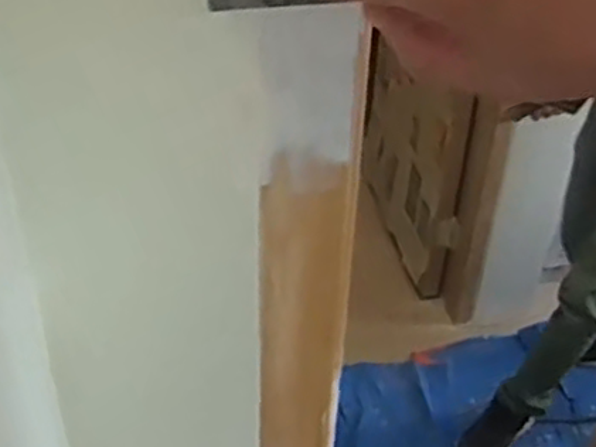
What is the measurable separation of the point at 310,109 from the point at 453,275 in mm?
2064

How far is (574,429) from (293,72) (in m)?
1.92

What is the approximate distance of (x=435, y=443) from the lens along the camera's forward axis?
77.97 inches

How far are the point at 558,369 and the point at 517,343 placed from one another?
397 mm

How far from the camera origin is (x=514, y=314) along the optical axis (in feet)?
7.77

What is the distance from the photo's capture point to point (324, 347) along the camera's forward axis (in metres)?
0.45

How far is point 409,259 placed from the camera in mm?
2660

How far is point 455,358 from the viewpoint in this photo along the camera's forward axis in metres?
2.16

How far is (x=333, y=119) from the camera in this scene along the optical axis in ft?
1.19

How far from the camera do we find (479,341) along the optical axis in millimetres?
2203

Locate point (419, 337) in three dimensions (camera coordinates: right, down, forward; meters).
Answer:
(0.349, 0.327, 2.359)

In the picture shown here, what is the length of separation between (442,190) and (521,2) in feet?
6.78

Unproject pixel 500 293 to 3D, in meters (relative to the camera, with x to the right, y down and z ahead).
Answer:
(0.573, 0.200, 2.340)

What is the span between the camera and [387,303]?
7.868 feet

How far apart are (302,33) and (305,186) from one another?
7.5cm

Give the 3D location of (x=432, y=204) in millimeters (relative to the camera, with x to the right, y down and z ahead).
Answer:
(375, -49, 2324)

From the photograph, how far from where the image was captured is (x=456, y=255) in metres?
2.33
